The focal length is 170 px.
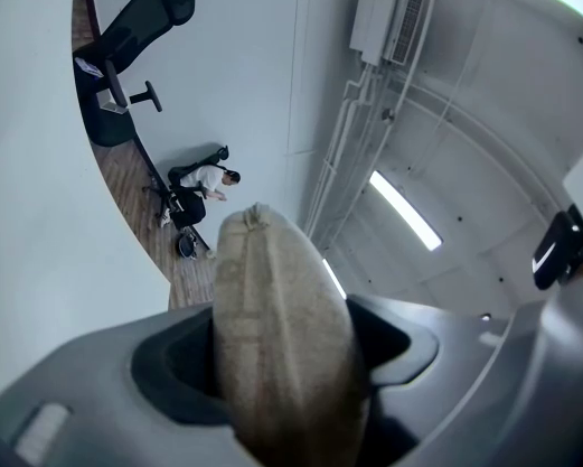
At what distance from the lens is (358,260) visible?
13.881 ft

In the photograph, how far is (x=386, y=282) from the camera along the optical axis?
3476mm

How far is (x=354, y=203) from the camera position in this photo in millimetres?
2650

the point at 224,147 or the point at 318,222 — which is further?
the point at 318,222

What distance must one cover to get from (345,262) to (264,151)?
3.683 meters

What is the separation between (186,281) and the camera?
1.981 m

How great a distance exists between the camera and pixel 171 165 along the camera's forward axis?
1.775m

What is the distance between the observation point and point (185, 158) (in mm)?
1798

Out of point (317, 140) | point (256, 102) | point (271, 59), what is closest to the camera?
point (271, 59)

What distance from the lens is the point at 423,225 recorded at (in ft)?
5.051

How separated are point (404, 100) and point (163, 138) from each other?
2.957 metres

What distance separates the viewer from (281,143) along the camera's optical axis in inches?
90.17

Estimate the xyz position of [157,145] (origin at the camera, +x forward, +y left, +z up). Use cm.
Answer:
(148.2, 158.2, 101.5)

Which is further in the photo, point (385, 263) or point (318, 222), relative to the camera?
point (318, 222)

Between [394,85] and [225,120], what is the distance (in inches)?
86.51

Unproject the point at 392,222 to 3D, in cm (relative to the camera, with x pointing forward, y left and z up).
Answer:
(282.9, -183.1, 17.7)

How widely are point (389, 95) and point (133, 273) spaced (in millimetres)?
2818

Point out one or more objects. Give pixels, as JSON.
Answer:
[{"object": "glasses case", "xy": [281, 348]}]
